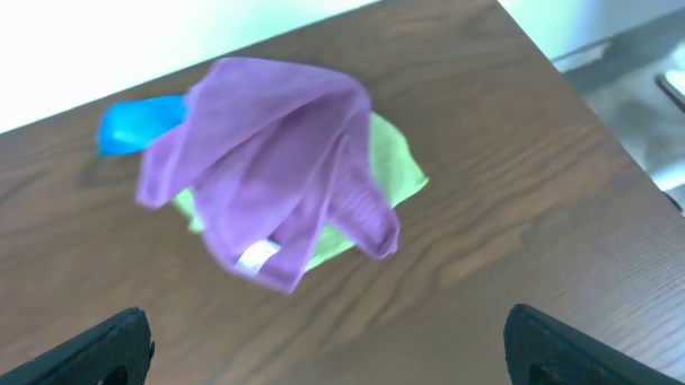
To narrow the gripper's gap from the small white tag, is a move to the left or to the right needed? Left
Does the cloth at column 264, row 150 lie to the right of the claw here? No
Which direction in the image, down or up, should the cloth at column 264, row 150 be moved toward the small white tag? Down
If the gripper were moved 0.46m forward, would its fingertips pass beyond the small white tag? Yes
